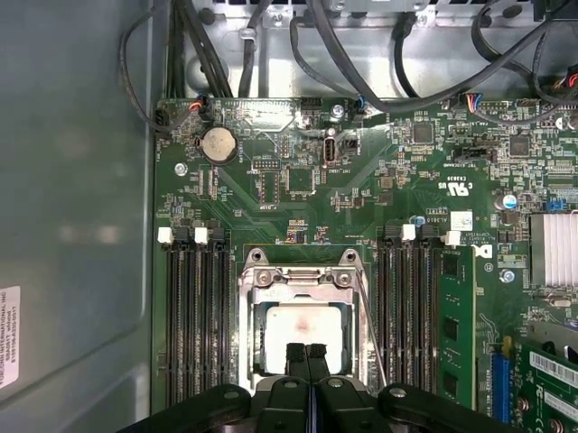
depth of the board @ <271, 195> ... 8.5 in.
